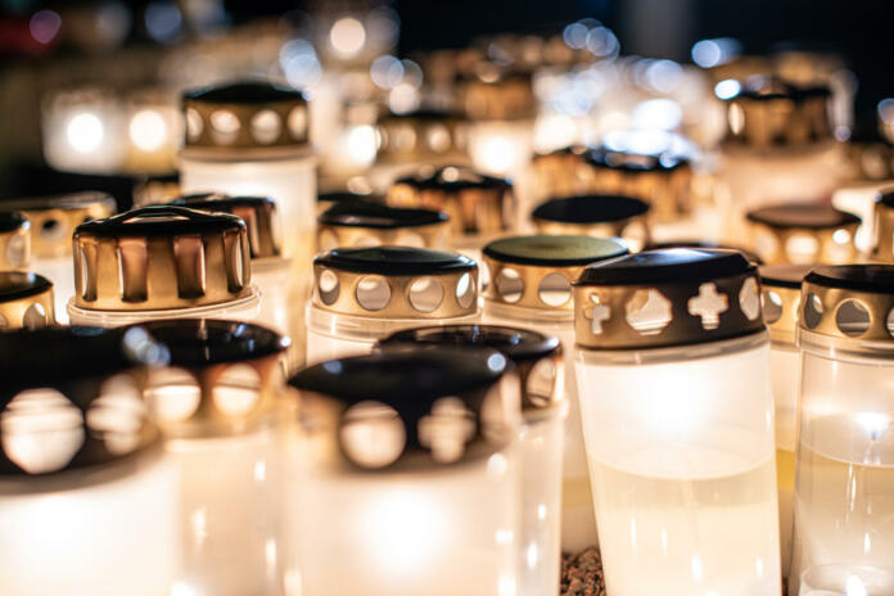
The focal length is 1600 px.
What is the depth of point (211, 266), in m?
0.63
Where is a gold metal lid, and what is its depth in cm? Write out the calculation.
Pixel: (407, 409)
Edge pixels: (299, 414), (518, 403)
Size in the image = √((518 − 299)² + (414 − 403)²) = 219 px
True size ≈ 6.9 cm
Depth = focal length × true size / size in the image = 1600 × 6.9 / 219 = 50.4 cm
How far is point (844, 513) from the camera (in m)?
0.65
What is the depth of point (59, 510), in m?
0.49
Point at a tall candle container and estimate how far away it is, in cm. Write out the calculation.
Pixel: (554, 314)
Edge pixels: (533, 236), (585, 547)
Size in the image = √((585 − 533)² + (547 − 236)²) = 315 px
True size ≈ 13.5 cm
Depth = focal length × true size / size in the image = 1600 × 13.5 / 315 = 68.6 cm
